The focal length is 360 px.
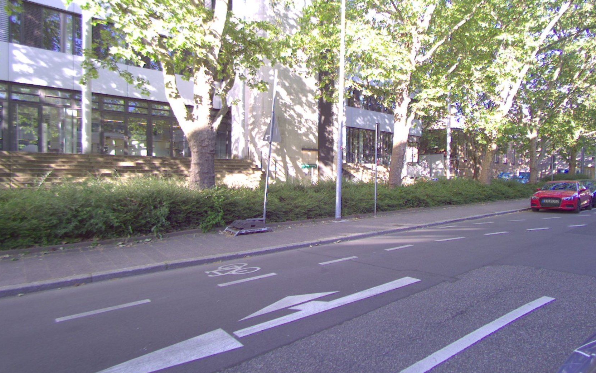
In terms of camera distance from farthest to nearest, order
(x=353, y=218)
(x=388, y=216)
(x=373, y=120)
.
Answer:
(x=373, y=120), (x=388, y=216), (x=353, y=218)

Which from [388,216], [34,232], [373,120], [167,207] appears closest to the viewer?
[34,232]

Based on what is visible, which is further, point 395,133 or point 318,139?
point 318,139

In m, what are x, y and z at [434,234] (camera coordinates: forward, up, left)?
(9.39, -1.21, -3.61)

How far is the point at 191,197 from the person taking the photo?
8572mm

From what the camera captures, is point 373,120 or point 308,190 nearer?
point 308,190

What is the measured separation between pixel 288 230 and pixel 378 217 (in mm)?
3975

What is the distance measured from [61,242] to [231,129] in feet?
49.9

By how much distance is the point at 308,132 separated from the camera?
2130cm

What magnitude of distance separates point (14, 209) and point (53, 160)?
25.5 ft

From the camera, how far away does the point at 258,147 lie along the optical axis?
785 inches

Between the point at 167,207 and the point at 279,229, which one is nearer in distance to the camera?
the point at 167,207

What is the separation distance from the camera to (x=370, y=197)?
1321 centimetres

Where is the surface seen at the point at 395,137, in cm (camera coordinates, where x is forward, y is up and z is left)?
(1477, 196, -408)

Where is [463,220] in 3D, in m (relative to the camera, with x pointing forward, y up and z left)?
(12.76, -1.15, -5.96)

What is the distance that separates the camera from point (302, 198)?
1115cm

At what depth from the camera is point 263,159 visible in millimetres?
19892

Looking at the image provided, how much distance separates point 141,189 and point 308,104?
14.5 meters

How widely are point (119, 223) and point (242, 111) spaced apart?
1308cm

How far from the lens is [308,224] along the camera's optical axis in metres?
10.4

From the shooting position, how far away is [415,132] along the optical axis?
37132mm

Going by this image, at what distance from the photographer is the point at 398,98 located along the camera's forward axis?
47.6 ft

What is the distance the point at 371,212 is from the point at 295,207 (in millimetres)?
3308
